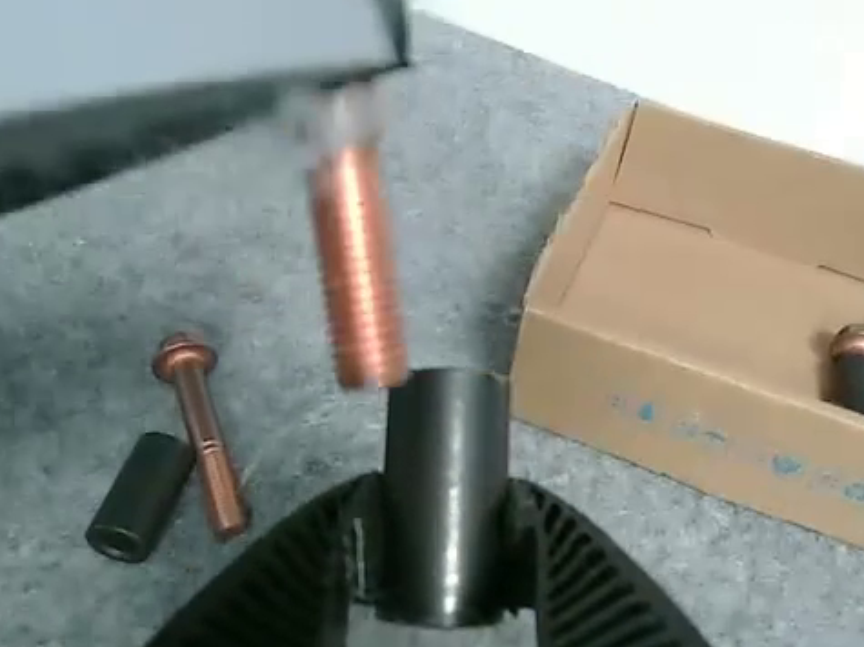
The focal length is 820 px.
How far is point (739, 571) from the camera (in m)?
0.25
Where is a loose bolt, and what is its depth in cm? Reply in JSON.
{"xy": [204, 437], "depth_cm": 25.1}
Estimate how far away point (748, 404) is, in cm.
24.2
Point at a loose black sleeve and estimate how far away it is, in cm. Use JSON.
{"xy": [139, 493], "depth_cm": 23.0}
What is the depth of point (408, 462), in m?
0.11
